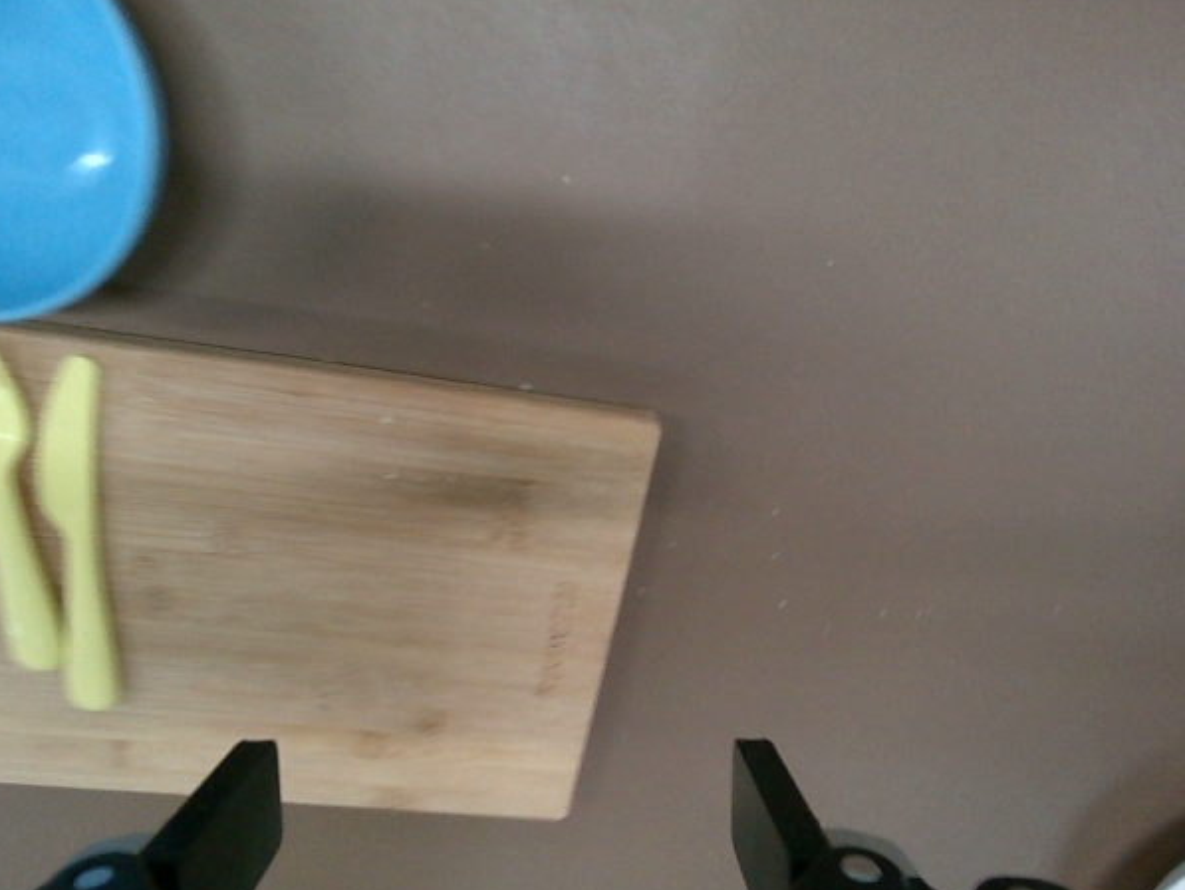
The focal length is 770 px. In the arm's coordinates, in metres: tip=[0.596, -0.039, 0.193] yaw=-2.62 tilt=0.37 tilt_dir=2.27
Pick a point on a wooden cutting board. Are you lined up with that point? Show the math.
Wooden cutting board: at (314, 598)
Where the gripper would land: (501, 430)
Offset right in the image ≈ -0.090 m
Offset up in the image ≈ -0.078 m
Image right, in the arm's axes = (cos(yaw), sin(yaw)) = (cos(-2.62), sin(-2.62)) = (-0.867, -0.498)
Image up, in the arm's axes = (-sin(yaw), cos(yaw)) = (0.498, -0.867)
Move = offset right × image right + offset up × image up = -0.090 × (-0.867, -0.498) + (-0.078) × (0.498, -0.867) = (0.039, 0.112) m
Target = tip + move = (0.596, -0.039) + (0.039, 0.112) = (0.635, 0.073) m
Distance to move = √(0.039² + 0.112²) = 0.119 m
Lined up (within 0.02 m)? 0.119 ≥ 0.02, so no
